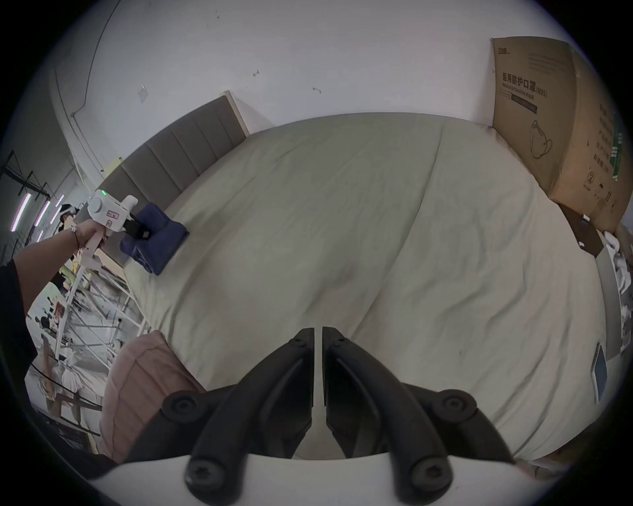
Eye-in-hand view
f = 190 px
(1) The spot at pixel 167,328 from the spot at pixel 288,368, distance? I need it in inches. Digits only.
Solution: 15
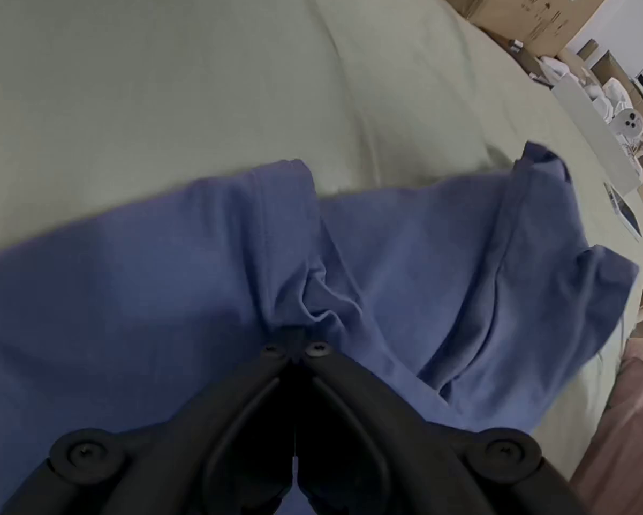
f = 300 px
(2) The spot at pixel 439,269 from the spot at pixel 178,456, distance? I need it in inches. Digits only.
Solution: 5
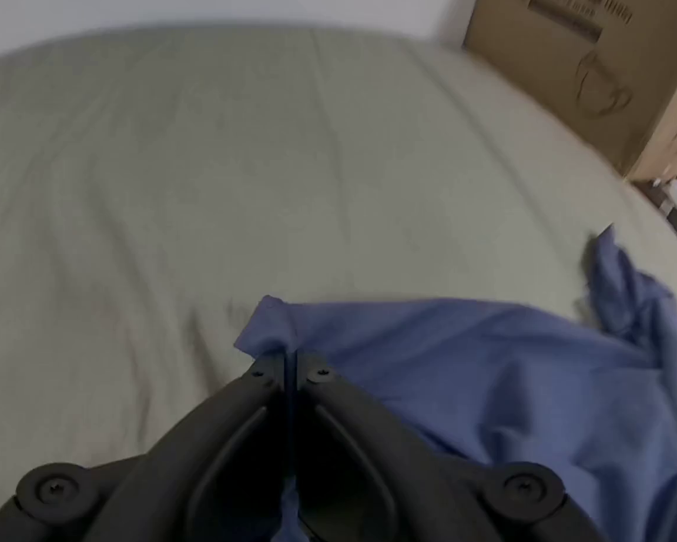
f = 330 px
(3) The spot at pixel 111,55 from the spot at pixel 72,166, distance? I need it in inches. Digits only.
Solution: 14
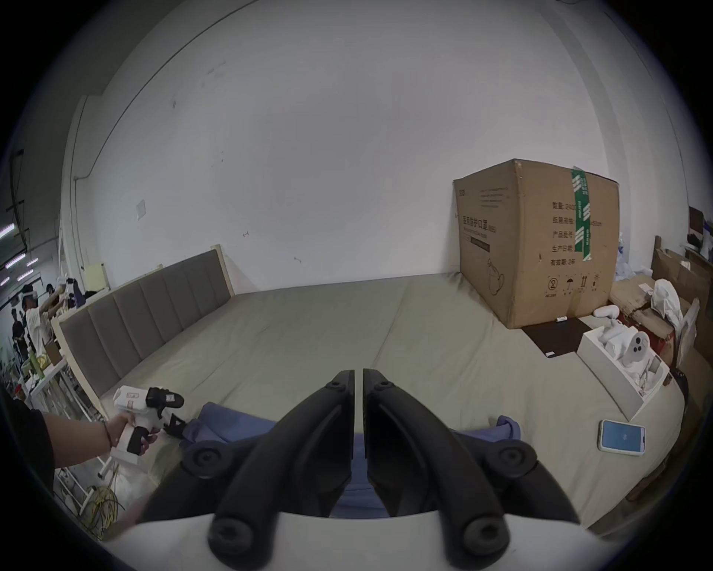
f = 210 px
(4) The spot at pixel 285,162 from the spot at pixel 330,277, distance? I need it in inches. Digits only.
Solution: 29
